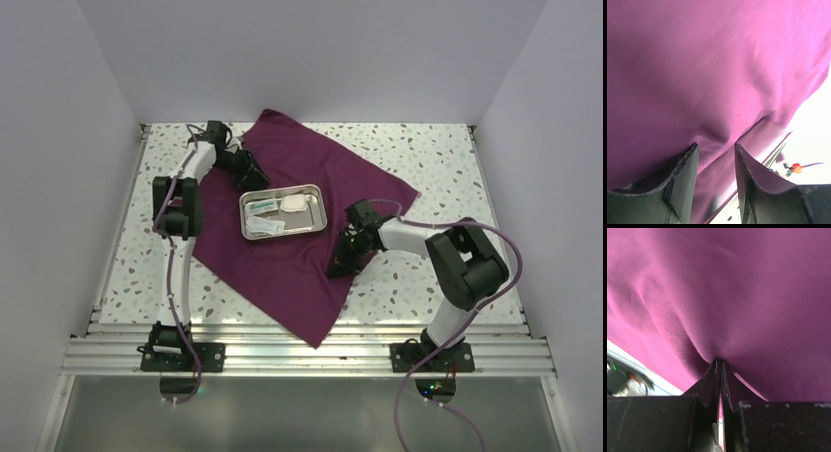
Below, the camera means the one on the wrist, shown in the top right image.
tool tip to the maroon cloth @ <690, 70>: 7.5 centimetres
